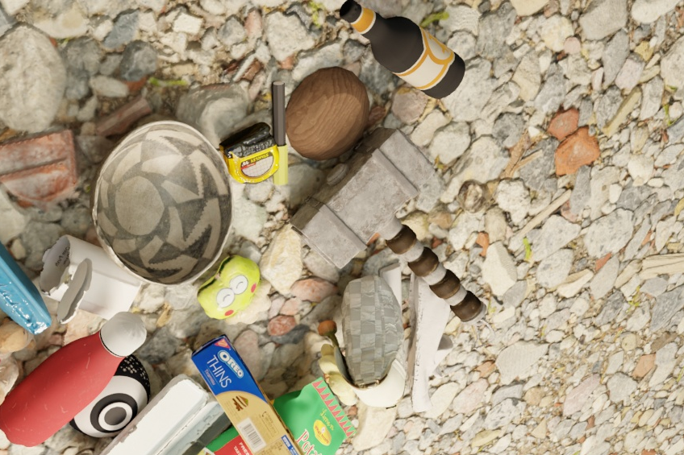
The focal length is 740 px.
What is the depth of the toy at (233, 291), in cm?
96.4
